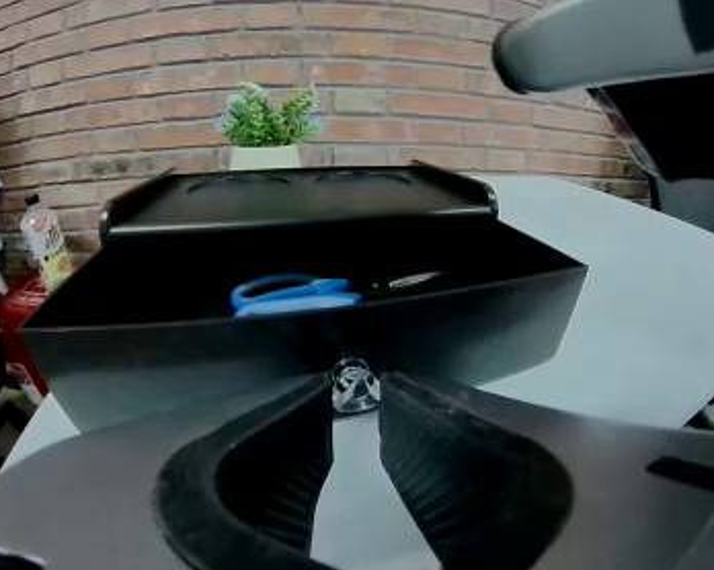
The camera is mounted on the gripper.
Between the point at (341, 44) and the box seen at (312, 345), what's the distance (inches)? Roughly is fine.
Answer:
25 in
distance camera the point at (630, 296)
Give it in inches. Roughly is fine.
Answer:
10 in
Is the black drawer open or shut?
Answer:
The black drawer is open.
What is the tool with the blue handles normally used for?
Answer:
It looks like a pair of scissors, which are normally used for cutting things such as paper.
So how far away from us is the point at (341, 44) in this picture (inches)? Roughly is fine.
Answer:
20 in
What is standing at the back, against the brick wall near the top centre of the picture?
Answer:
It is a green leafy plant in a white pot.
